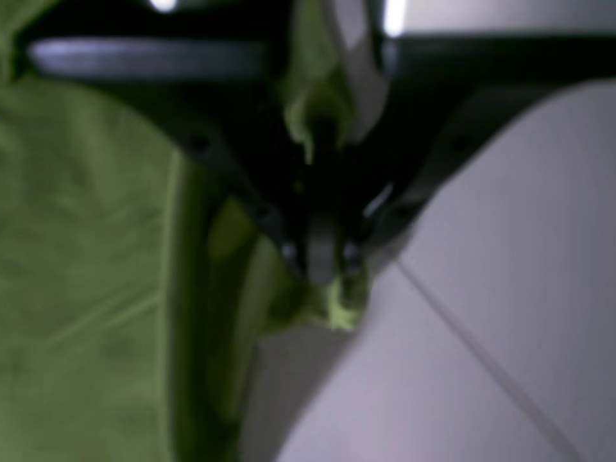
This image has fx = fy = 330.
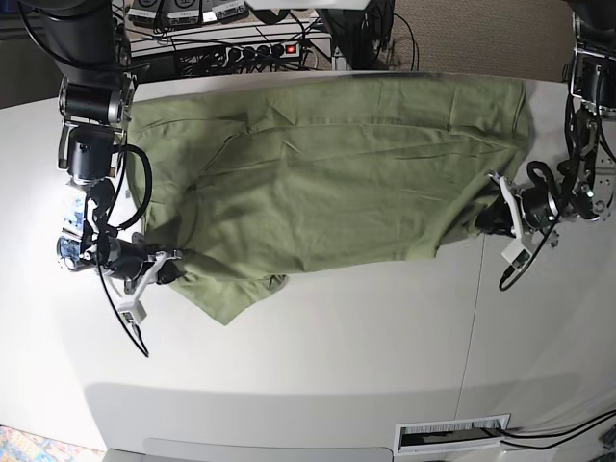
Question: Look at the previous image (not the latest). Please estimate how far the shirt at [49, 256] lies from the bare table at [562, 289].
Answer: A straight line from the shirt at [49, 256] to the bare table at [562, 289] would be 211mm long.

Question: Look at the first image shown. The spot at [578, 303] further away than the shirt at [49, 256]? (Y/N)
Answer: N

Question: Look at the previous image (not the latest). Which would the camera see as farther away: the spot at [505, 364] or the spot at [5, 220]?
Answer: Measured from the camera, the farther of the spot at [505, 364] and the spot at [5, 220] is the spot at [5, 220].

